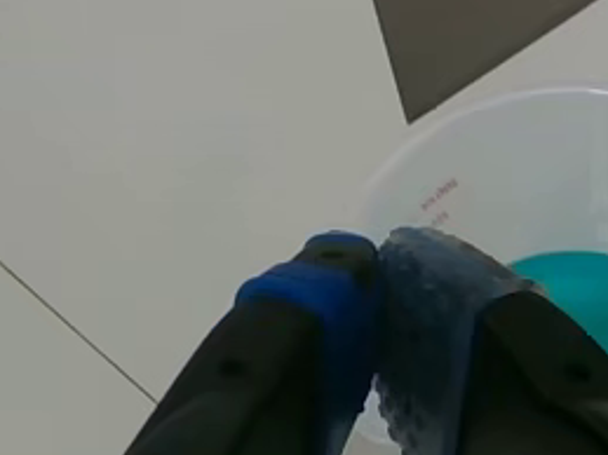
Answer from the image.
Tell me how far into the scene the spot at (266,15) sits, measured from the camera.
413 mm

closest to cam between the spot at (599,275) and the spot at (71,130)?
The spot at (599,275)

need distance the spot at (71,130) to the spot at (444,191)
215 mm

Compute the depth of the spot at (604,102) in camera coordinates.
236 mm

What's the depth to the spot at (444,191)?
254 mm

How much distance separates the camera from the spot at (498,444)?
98 mm

